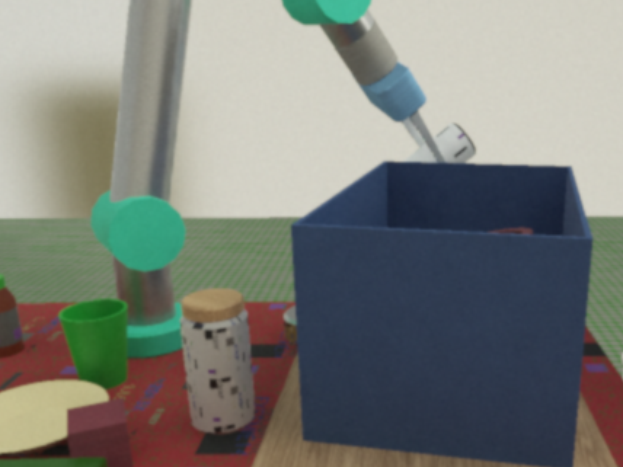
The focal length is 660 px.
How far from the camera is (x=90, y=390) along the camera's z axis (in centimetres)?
75.6

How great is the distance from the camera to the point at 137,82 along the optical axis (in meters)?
0.824

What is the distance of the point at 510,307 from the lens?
0.554m

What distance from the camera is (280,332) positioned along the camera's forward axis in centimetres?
92.6

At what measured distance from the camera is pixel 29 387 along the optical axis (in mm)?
769

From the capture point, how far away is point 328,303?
608 mm

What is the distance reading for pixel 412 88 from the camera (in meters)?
0.947

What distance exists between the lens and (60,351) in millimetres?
907
